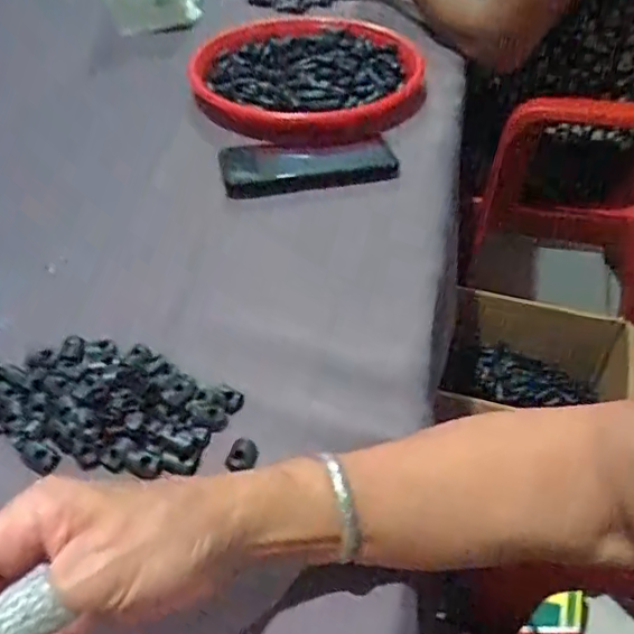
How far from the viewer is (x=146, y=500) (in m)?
0.263

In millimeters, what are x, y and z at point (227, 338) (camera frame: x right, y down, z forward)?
(-66, 16, 481)

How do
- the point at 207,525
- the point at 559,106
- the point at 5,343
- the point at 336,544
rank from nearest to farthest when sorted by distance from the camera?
the point at 207,525
the point at 336,544
the point at 5,343
the point at 559,106

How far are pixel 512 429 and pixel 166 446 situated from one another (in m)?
0.201

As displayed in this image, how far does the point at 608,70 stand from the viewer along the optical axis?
2.708 ft

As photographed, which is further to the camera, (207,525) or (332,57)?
(332,57)

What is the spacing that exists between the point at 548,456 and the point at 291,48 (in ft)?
1.858

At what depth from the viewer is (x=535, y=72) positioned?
3.005 feet

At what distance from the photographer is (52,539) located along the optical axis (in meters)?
0.256

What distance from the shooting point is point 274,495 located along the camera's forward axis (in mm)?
298

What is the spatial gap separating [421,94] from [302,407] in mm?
417

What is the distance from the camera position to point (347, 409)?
0.421 metres

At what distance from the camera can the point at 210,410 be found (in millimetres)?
410

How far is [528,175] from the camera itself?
36.59 inches

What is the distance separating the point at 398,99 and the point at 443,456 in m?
0.436

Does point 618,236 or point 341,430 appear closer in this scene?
point 341,430

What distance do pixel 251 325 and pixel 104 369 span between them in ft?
0.358

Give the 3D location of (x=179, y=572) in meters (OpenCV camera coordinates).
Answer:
(-0.054, 0.101, 0.256)

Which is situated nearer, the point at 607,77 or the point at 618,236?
the point at 607,77

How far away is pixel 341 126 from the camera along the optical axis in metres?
0.644

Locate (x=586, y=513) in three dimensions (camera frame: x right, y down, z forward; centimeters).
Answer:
(13.6, 9.9, 32.6)

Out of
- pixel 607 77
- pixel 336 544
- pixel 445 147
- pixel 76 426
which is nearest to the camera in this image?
pixel 336 544

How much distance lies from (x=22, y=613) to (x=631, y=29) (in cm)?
78.4
